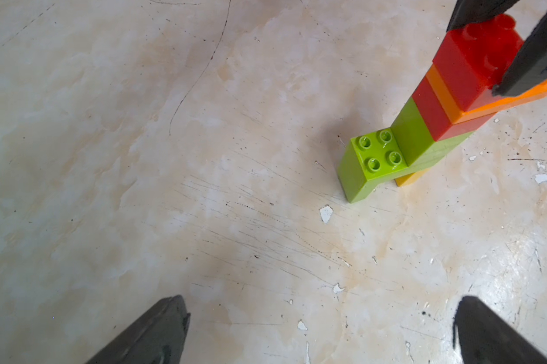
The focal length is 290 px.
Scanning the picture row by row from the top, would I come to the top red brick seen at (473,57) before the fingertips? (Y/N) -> Y.
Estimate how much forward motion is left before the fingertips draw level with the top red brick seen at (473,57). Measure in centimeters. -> The top red brick seen at (473,57): 7.3cm.
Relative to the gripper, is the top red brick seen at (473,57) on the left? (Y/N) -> N
